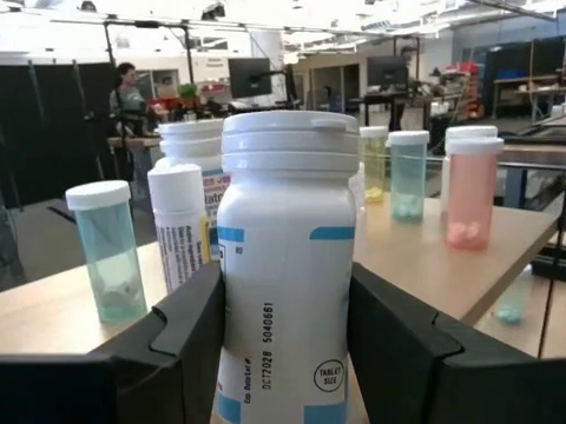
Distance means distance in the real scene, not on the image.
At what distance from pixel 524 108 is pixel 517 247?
19.129 ft

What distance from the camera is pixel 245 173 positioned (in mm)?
92

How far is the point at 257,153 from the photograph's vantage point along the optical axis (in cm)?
9.0

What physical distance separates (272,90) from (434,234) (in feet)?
13.593

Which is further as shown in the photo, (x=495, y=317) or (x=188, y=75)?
(x=188, y=75)

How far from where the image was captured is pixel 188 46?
4305 mm

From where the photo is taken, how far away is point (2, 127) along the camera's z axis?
10.408 feet

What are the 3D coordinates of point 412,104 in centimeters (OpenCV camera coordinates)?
(174.2, -146.7, 533.9)

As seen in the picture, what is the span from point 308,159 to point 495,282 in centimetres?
14.3

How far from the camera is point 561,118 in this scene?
5.787 ft

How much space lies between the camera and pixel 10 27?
3222 mm

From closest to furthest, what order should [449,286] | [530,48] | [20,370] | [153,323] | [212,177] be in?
[20,370]
[153,323]
[449,286]
[212,177]
[530,48]

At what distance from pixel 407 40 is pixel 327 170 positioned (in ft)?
18.757

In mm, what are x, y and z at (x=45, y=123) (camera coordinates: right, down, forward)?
(-2239, -840, 3417)

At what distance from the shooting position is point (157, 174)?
4.68 inches

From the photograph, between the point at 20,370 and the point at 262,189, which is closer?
the point at 20,370

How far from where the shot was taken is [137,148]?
9.983ft
